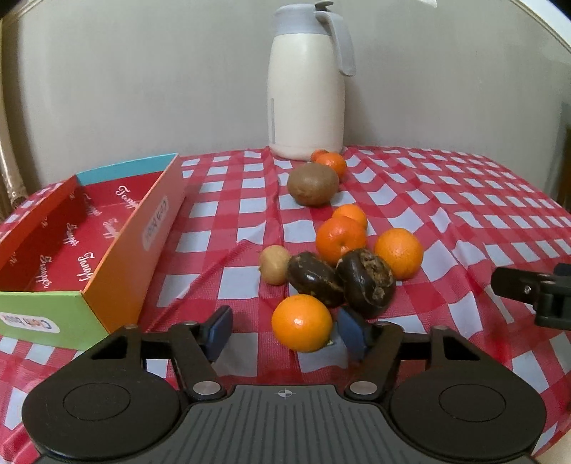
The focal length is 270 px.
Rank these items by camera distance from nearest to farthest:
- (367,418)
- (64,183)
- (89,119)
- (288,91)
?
(367,418), (64,183), (288,91), (89,119)

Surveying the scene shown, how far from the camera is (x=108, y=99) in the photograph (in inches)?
16.46

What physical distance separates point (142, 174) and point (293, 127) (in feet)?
0.763

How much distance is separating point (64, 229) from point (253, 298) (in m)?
0.277

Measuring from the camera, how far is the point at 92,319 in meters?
0.115

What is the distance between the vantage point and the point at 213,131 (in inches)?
19.68

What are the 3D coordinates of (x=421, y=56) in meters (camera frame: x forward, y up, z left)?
(0.420, 0.421, -0.302)

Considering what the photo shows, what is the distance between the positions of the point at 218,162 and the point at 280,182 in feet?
0.490

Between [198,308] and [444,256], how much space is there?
0.199 m

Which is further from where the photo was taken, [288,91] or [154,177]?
[288,91]

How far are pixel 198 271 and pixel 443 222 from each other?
0.813 feet

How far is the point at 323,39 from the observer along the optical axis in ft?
0.995

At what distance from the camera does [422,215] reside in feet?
0.816

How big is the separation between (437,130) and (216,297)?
62.4cm

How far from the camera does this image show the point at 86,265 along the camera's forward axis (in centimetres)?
21.2

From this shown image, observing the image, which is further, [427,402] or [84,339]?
[84,339]

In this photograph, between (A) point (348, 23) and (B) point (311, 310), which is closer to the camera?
(B) point (311, 310)

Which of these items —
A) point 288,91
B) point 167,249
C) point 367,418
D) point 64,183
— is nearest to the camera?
point 367,418

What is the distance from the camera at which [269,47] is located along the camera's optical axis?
0.410 m

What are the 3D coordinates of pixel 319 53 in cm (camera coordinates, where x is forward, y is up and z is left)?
(31.4, 28.2, -5.1)

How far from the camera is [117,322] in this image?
0.441ft

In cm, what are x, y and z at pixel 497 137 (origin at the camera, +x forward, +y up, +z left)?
(53.2, 31.1, -60.8)

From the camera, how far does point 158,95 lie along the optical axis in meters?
0.438
